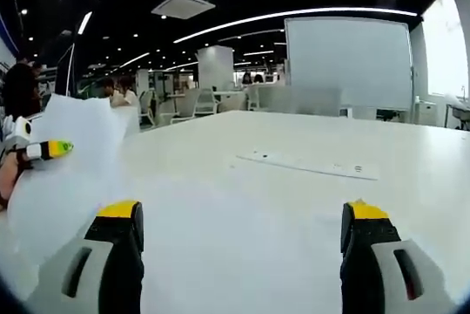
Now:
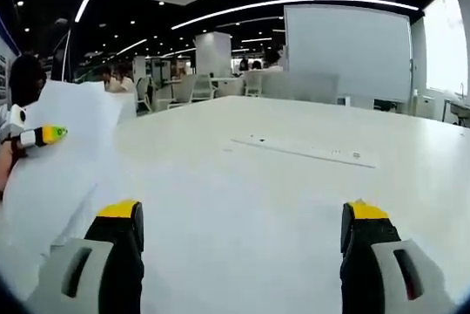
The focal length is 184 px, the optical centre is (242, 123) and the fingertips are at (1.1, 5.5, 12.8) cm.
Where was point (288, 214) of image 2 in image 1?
[290, 226]
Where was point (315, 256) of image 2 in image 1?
[315, 265]
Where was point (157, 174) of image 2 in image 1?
[162, 189]
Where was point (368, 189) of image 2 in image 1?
[369, 195]
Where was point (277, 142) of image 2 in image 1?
[280, 157]
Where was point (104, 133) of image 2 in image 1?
[110, 149]
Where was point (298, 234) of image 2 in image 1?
[299, 244]
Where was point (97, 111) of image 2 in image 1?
[102, 127]
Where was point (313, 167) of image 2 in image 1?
[316, 181]
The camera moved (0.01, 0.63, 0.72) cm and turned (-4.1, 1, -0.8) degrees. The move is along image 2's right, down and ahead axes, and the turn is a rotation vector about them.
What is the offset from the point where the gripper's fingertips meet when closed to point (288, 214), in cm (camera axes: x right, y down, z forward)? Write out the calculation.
In image 1: (290, 226)
Lens distortion: too large to triangulate
Estimated depth ≈ 18.1 cm
Right of the camera ≈ 5.1 cm
Down from the camera ≈ 10.0 cm
From the fingertips = (right, down, depth) − fingertips = (5.1, 10.0, 18.1) − (1.1, 5.5, 12.8) = (4.0, 4.5, 5.3) cm
If I closed now, would that point be between the fingertips? no
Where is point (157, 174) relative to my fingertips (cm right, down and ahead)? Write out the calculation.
In image 1: (162, 189)
Lens distortion: too large to triangulate
Estimated depth ≈ 26.0 cm
Right of the camera ≈ -13.3 cm
Down from the camera ≈ 8.1 cm
From the fingertips = (right, down, depth) − fingertips = (-13.3, 8.1, 26.0) − (1.1, 5.5, 12.8) = (-14.4, 2.6, 13.2) cm
If I closed now, would that point be between the fingertips? no
